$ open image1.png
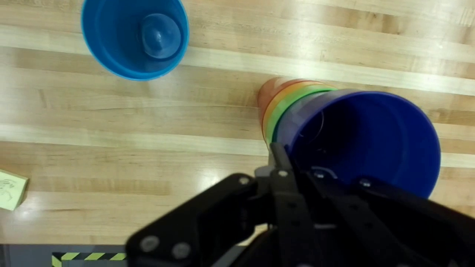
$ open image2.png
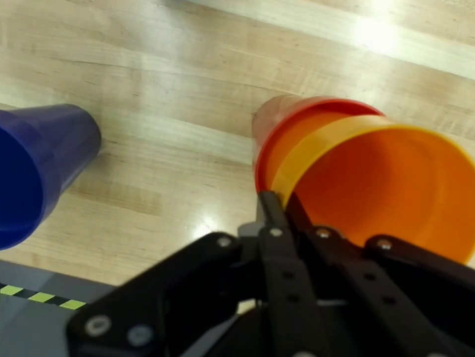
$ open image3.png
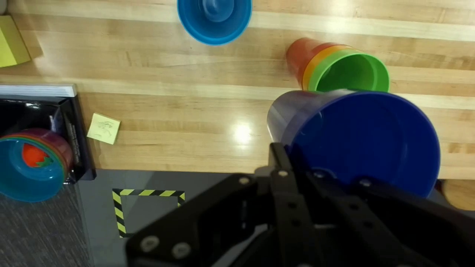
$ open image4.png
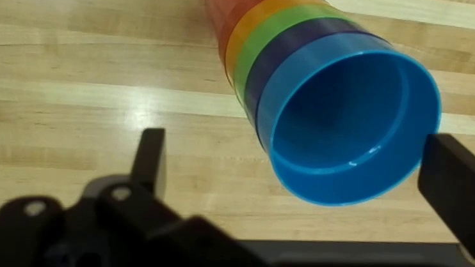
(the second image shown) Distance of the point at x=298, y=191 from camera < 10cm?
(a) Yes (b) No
b
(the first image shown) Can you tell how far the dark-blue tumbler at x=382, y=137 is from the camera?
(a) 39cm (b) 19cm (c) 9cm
b
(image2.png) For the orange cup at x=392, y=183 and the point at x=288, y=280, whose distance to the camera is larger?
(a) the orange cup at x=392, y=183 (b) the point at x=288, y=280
a
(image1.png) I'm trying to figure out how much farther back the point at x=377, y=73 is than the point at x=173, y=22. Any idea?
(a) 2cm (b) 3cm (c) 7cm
c
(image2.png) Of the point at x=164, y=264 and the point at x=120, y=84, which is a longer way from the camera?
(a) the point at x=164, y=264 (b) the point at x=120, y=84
b
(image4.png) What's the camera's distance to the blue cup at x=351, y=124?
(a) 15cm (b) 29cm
b
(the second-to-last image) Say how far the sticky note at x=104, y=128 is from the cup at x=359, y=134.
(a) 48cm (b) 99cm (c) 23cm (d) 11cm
a
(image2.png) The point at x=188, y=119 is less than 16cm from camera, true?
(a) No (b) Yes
a
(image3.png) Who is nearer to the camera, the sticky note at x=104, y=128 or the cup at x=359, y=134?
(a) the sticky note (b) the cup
b
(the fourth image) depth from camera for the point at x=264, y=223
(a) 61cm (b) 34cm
a
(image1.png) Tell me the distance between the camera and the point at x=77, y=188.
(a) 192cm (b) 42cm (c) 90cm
b
